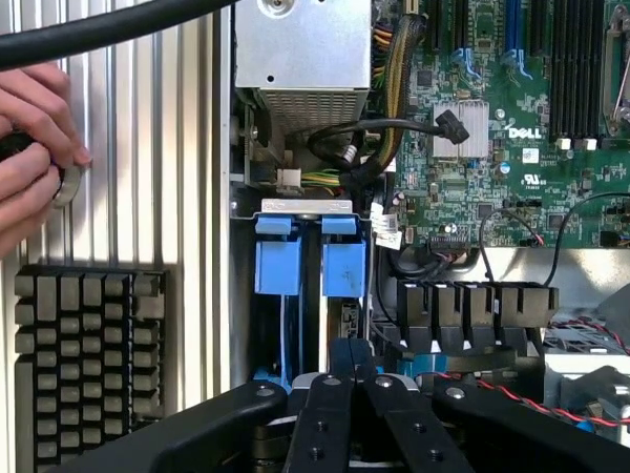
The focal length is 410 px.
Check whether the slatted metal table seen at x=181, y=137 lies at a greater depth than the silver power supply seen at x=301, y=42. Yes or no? yes
